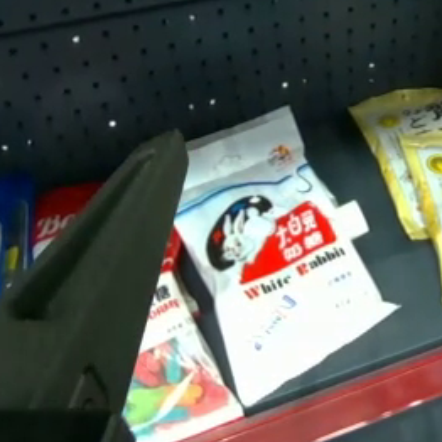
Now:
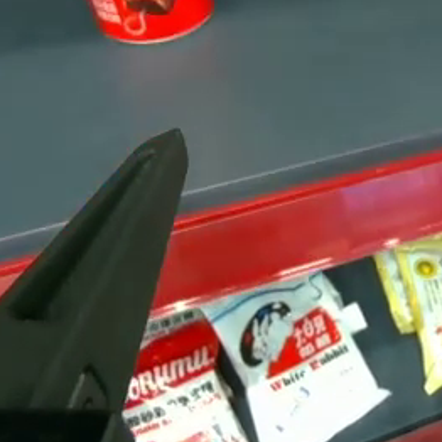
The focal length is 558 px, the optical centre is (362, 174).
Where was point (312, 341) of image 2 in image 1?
[300, 241]
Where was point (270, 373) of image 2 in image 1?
[245, 278]
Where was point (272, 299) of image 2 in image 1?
[249, 193]
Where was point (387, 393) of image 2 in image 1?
[394, 307]
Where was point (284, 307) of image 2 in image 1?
[264, 202]
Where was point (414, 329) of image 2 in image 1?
[427, 236]
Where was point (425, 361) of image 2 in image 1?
out of view
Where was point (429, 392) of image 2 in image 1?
out of view
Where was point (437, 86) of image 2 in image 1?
out of view
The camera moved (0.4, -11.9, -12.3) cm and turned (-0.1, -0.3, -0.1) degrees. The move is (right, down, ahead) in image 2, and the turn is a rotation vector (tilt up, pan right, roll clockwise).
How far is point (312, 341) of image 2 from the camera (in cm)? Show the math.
Match in image 1: (300, 241)
Lens distortion: small
Without the rotation = (300, 241) rotated by (0.1, 0.3, 0.1) degrees = (303, 240)
Shift in y = 240 - 341 = -101 px
Pixels from centre = 240 - 174 = 66 px
Depth = (focal length × move down - pixels from centre × move ahead) / shift = (558 × (-11.9) - 66 × (-12.3)) / (-101) = (-6640.2 - (-811.8)) / (-101) = -5828.4 / (-101) = 57.7 cm
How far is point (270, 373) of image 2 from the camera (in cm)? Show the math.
Match in image 1: (245, 278)
Lens distortion: small
Without the rotation = (245, 278) rotated by (0.1, 0.3, 0.1) degrees = (248, 277)
Shift in y = 277 - 373 = -96 px
Pixels from centre = 277 - 174 = 103 px
Depth = (focal length × move down - pixels from centre × move ahead) / shift = (558 × (-11.9) - 103 × (-12.3)) / (-96) = (-6640.2 - (-1266.9)) / (-96) = -5373.3 / (-96) = 56.0 cm
